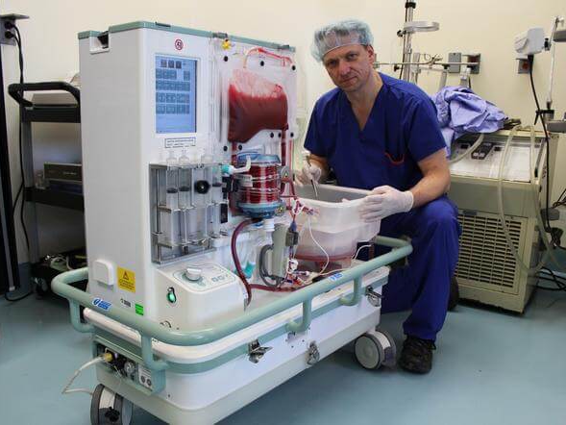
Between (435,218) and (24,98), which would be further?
(24,98)

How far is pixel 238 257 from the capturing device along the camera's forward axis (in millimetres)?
1426

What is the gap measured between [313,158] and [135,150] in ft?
3.78

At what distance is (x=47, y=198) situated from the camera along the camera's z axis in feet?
7.16

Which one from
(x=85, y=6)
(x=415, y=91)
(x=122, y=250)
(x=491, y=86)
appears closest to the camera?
(x=122, y=250)

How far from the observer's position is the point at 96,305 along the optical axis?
1.19 meters

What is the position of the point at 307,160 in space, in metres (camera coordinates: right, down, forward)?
(0.09, -0.21, 2.04)

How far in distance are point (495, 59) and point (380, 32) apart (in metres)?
0.77

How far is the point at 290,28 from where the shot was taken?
3583mm

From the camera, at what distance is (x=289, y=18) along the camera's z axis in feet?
11.7

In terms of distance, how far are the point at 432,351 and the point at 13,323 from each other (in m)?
1.65

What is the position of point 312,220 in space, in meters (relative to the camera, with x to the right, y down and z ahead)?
(0.09, 0.03, 1.62)

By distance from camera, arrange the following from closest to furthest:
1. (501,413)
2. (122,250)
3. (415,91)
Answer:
(122,250)
(501,413)
(415,91)

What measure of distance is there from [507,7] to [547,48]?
588 millimetres

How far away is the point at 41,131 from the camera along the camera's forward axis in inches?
93.5

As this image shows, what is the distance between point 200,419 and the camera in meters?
1.16

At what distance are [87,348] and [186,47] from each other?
1235mm

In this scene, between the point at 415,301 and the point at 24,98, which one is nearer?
the point at 415,301

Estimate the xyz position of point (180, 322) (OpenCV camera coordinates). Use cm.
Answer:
(-23, 25, 117)

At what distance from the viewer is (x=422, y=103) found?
191 centimetres

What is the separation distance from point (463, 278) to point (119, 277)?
1.73m

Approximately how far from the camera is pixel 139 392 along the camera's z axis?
1.26 metres

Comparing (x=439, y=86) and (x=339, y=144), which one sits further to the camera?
(x=439, y=86)
